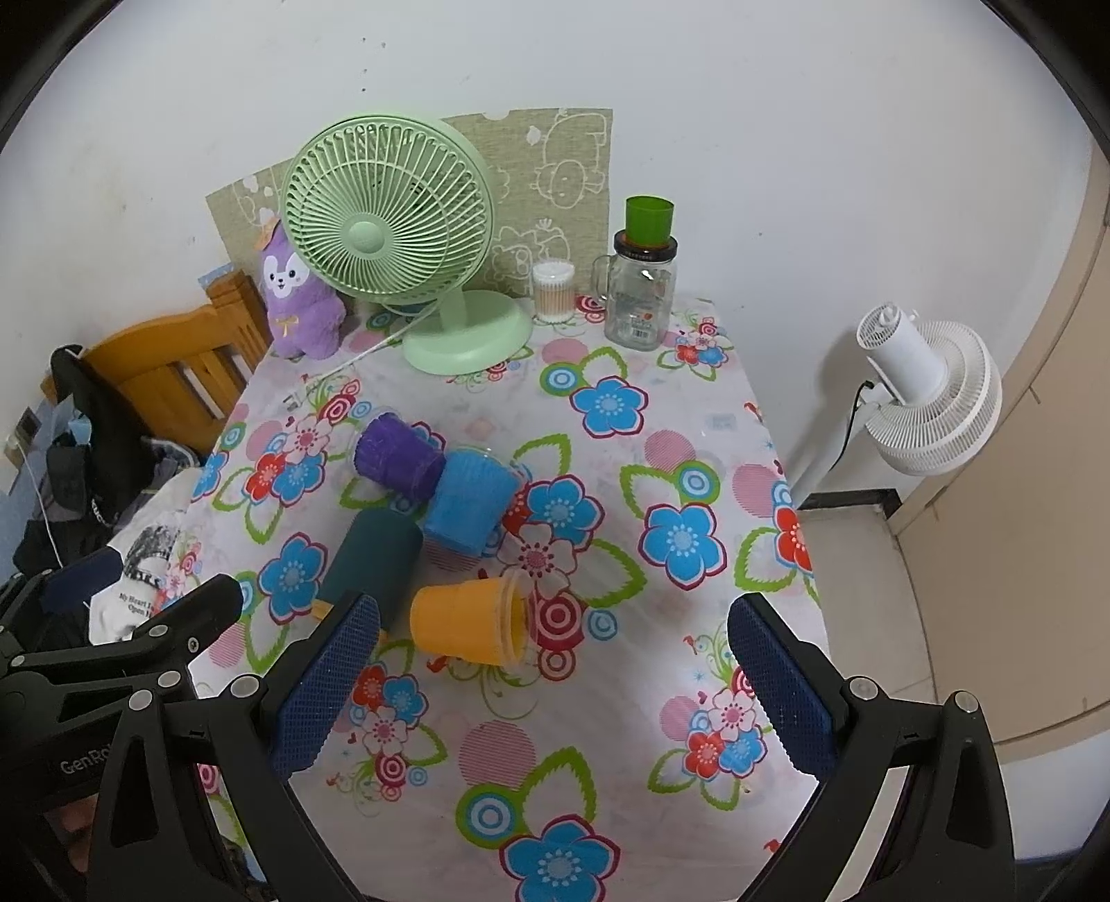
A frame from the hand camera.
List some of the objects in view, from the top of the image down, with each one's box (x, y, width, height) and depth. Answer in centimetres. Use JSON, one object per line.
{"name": "green desk fan", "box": [281, 114, 251, 261], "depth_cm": 29.7}
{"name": "green cup", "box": [625, 196, 49, 52], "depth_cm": 38.9}
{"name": "purple plush toy", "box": [262, 223, 84, 136], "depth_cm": 49.8}
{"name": "glass mason jar", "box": [592, 230, 85, 121], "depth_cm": 44.8}
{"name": "cotton swab container", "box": [531, 260, 44, 63], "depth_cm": 52.4}
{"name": "purple cup", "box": [354, 411, 91, 93], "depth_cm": 36.8}
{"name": "cotton swab container", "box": [424, 448, 96, 109], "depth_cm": 34.2}
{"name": "green cup", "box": [316, 508, 107, 123], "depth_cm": 32.2}
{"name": "cotton swab container", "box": [409, 568, 122, 103], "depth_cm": 27.1}

